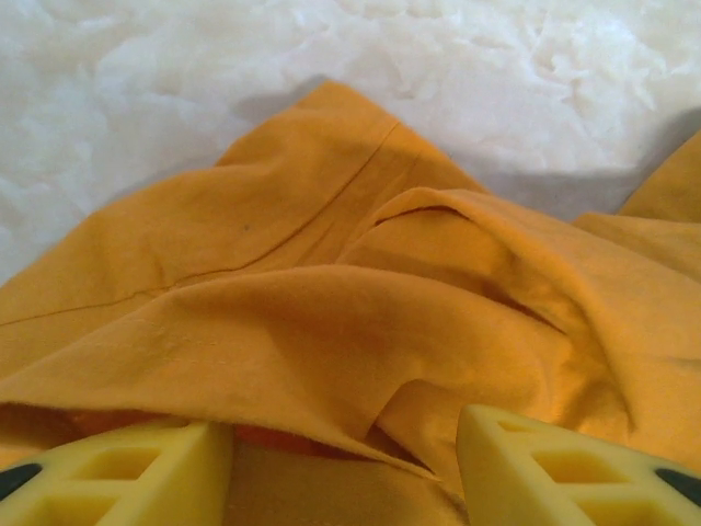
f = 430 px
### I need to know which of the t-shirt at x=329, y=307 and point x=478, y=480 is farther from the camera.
Looking at the t-shirt at x=329, y=307 and point x=478, y=480, the one further back is the t-shirt at x=329, y=307.

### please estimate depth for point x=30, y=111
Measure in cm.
The depth of point x=30, y=111 is 17.1 centimeters.

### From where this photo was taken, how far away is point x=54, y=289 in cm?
The distance from the camera to point x=54, y=289 is 14.7 centimeters.

